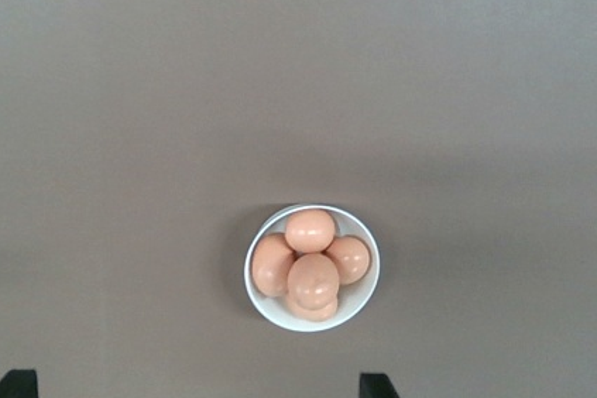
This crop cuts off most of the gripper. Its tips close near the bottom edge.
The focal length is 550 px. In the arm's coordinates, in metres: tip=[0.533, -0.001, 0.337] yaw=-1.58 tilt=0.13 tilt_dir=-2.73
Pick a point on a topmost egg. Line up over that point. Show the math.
Topmost egg: at (309, 226)
Going straight down, the gripper lands at: (203, 165)
Gap right in the image ≈ 0.088 m
Gap up in the image ≈ -0.045 m
Image right, in the arm's axes = (cos(yaw), sin(yaw)) = (cos(-1.58), sin(-1.58)) = (-0.009, -1.000)
Image up, in the arm's axes = (-sin(yaw), cos(yaw)) = (1.000, -0.009)
Move = gap right × image right + gap up × image up = 0.088 × (-0.009, -1.000) + (-0.045) × (1.000, -0.009) = (-0.046, -0.088) m
Goal = tip + move = (0.533, -0.001) + (-0.046, -0.088) = (0.487, -0.089) m
Distance to move = √((-0.046)² + (-0.088)²) = 0.099 m
Lined up before moving (within 0.02 m)? 0.099 ≥ 0.02, so no
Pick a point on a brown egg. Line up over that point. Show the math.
Brown egg: at (346, 253)
Going straight down, the gripper lands at: (203, 165)
Gap right in the image ≈ 0.122 m
Gap up in the image ≈ -0.071 m
Image right, in the arm's axes = (cos(yaw), sin(yaw)) = (cos(-1.58), sin(-1.58)) = (-0.009, -1.000)
Image up, in the arm's axes = (-sin(yaw), cos(yaw)) = (1.000, -0.009)
Move = gap right × image right + gap up × image up = 0.122 × (-0.009, -1.000) + (-0.071) × (1.000, -0.009) = (-0.072, -0.121) m
Goal = tip + move = (0.533, -0.001) + (-0.072, -0.121) = (0.461, -0.122) m
Distance to move = √((-0.072)² + (-0.121)²) = 0.141 m
Lined up before moving (within 0.02 m)? 0.141 ≥ 0.02, so no
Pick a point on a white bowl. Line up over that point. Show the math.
White bowl: at (353, 295)
Going straight down, the gripper lands at: (203, 165)
Gap right in the image ≈ 0.132 m
Gap up in the image ≈ -0.115 m
Image right, in the arm's axes = (cos(yaw), sin(yaw)) = (cos(-1.58), sin(-1.58)) = (-0.009, -1.000)
Image up, in the arm's axes = (-sin(yaw), cos(yaw)) = (1.000, -0.009)
Move = gap right × image right + gap up × image up = 0.132 × (-0.009, -1.000) + (-0.115) × (1.000, -0.009) = (-0.116, -0.131) m
Goal = tip + move = (0.533, -0.001) + (-0.116, -0.131) = (0.417, -0.132) m
Distance to move = √((-0.116)² + (-0.131)²) = 0.175 m
Lined up before moving (within 0.02 m)? 0.175 ≥ 0.02, so no
